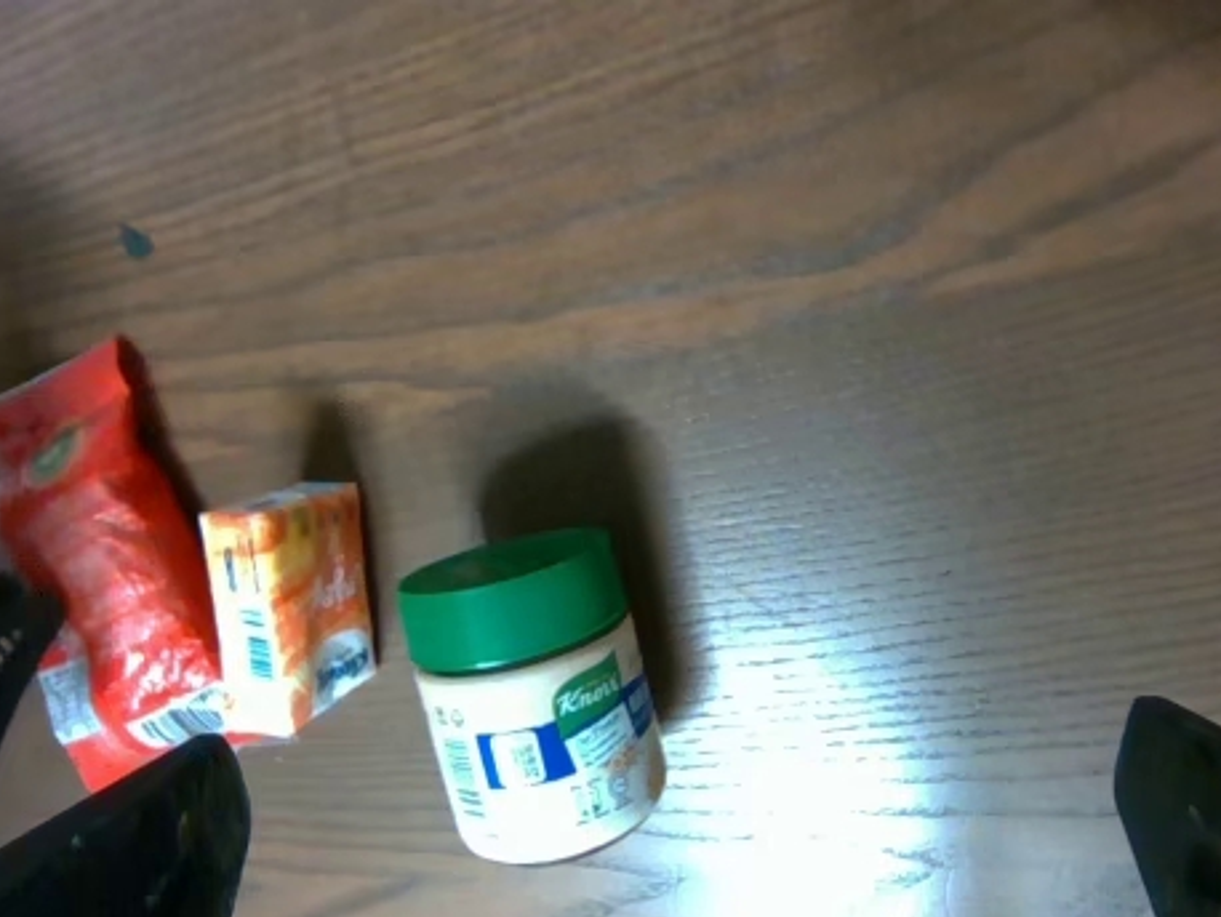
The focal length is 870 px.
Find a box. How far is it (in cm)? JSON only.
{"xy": [283, 542], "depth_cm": 27.5}
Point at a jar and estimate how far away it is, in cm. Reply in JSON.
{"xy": [515, 614], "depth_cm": 23.1}
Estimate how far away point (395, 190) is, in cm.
28.2
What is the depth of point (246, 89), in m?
0.289
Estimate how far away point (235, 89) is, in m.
0.290
